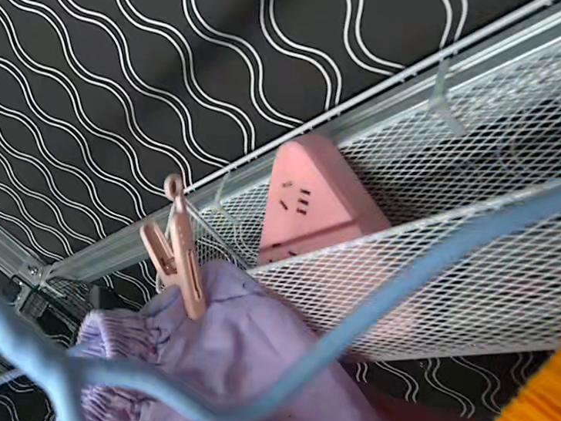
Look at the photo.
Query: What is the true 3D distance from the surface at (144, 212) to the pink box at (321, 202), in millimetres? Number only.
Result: 265
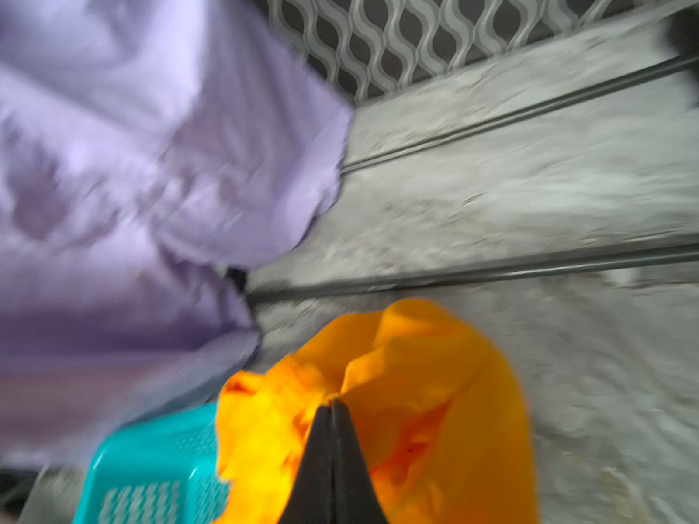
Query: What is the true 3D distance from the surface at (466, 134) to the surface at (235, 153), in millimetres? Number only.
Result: 294
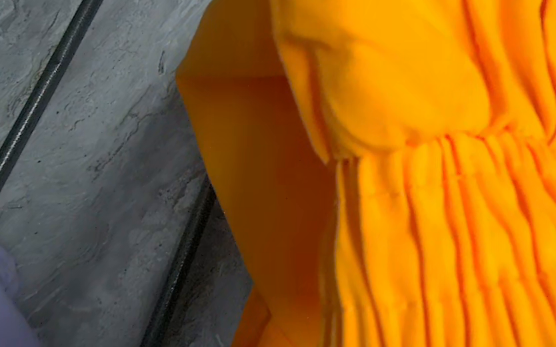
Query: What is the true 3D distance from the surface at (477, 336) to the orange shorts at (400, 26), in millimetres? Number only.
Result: 58
